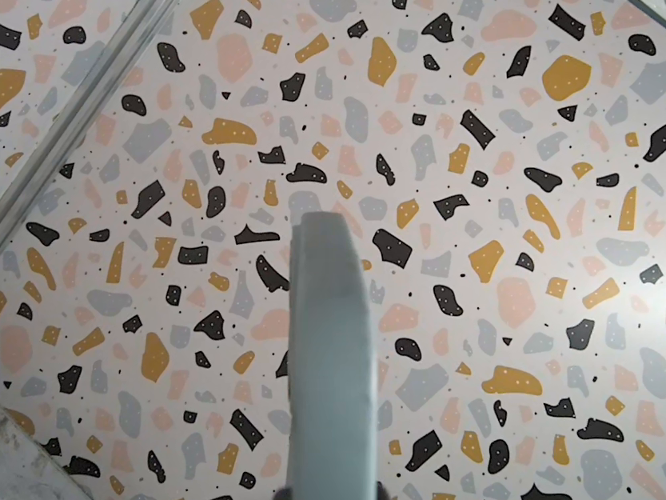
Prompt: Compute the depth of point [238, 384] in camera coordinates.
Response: About 760 mm

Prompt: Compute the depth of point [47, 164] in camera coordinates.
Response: About 740 mm

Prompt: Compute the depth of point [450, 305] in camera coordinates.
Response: About 743 mm

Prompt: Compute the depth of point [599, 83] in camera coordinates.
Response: About 729 mm

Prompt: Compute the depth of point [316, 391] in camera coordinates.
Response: About 68 mm

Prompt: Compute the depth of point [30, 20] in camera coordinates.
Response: About 579 mm

